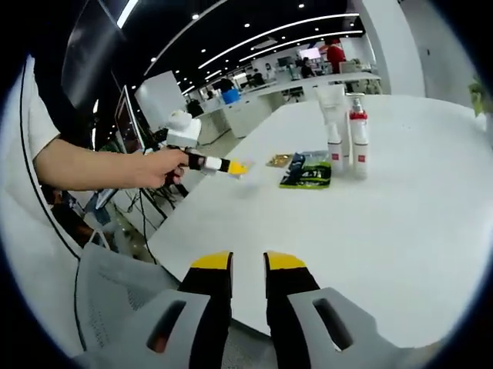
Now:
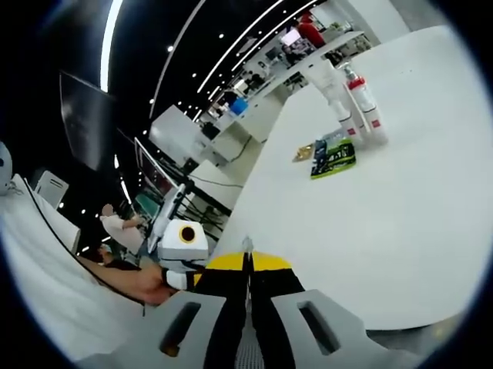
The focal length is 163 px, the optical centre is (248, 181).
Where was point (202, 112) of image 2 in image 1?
[193, 88]
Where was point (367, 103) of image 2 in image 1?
[361, 137]
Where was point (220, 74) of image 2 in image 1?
[227, 60]
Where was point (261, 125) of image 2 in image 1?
[244, 122]
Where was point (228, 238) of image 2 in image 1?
[178, 218]
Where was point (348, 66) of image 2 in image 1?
[358, 98]
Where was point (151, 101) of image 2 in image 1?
[152, 59]
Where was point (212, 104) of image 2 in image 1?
[206, 84]
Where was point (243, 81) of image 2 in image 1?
[245, 75]
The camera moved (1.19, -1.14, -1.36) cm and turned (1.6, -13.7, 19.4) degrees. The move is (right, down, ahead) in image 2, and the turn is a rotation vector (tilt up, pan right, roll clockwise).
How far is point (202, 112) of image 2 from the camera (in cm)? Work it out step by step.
Match in image 1: (193, 88)
Lens distortion: too large to triangulate
Estimated depth ~ 527.4 cm
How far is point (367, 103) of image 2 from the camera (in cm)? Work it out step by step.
Match in image 1: (361, 137)
Lens distortion: too large to triangulate
Estimated depth ~ 19.8 cm
